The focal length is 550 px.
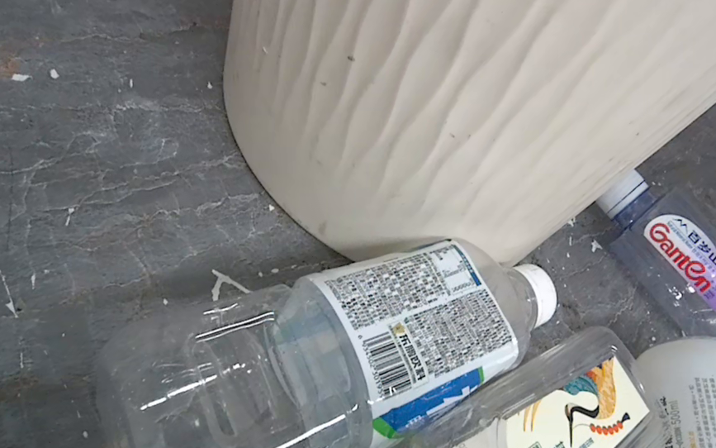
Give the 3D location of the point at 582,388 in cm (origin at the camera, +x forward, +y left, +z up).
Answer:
(21.9, -9.3, -6.3)

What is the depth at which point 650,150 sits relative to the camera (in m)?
0.229

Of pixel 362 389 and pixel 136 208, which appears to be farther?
pixel 136 208

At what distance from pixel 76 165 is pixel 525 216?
20.4 centimetres

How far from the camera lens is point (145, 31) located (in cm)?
32.1

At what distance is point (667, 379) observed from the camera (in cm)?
25.6

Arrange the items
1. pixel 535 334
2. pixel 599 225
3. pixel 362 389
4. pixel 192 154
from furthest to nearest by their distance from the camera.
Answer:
1. pixel 599 225
2. pixel 535 334
3. pixel 192 154
4. pixel 362 389

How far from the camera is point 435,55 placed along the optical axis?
18.8 centimetres

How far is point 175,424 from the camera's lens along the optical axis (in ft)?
0.519

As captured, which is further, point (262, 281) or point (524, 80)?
point (262, 281)

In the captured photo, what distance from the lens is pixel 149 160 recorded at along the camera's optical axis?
277mm

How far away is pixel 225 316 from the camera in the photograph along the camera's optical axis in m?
0.180

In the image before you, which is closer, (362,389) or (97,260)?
(362,389)

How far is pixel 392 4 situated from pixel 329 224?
0.114 meters

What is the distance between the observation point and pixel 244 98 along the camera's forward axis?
0.280m

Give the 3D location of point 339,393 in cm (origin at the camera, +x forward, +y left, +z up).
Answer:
(17.9, 0.5, -5.1)

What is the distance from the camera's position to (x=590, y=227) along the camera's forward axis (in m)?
0.385

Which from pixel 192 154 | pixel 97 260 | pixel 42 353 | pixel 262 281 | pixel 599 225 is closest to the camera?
pixel 42 353

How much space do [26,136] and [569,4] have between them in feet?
0.759

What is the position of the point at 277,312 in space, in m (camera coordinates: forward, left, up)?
(0.186, 0.026, -0.027)

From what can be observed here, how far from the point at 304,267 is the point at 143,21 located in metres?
0.163

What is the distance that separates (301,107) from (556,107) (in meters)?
0.106

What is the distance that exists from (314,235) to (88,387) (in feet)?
0.387
